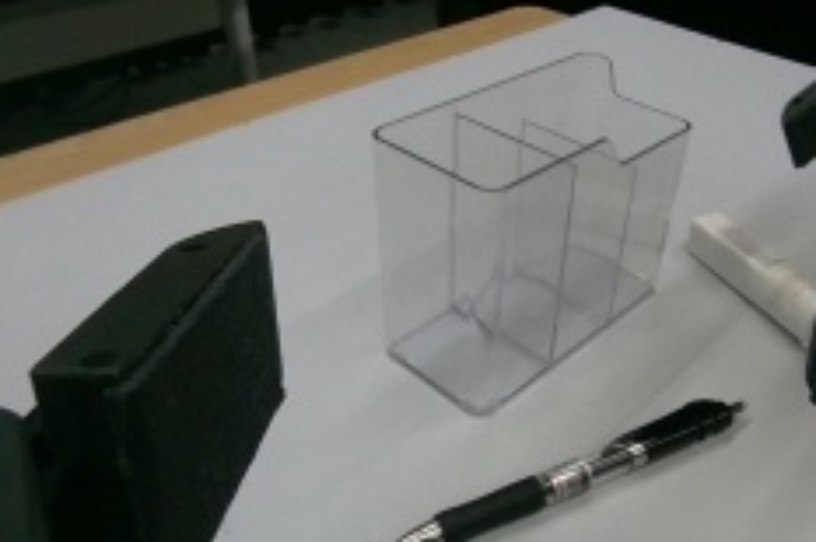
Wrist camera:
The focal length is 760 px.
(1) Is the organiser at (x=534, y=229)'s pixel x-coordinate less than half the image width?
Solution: no
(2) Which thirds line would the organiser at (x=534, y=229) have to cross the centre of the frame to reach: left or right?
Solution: left
